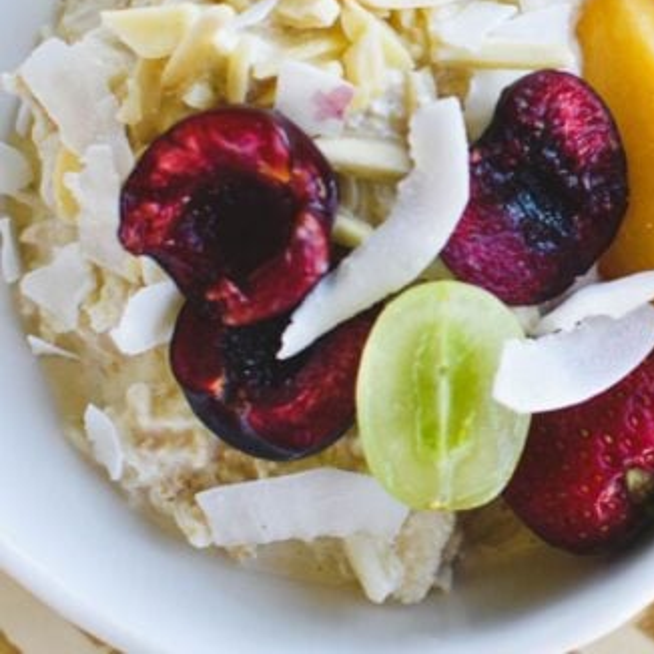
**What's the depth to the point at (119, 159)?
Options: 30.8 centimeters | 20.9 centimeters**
30.8 centimeters

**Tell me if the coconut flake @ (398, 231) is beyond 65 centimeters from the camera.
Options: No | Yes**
No

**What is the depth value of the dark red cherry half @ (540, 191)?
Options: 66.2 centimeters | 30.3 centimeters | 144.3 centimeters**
30.3 centimeters

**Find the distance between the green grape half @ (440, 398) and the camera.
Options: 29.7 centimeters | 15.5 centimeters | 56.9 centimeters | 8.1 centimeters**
29.7 centimeters

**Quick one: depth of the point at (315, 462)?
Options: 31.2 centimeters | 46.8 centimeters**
31.2 centimeters

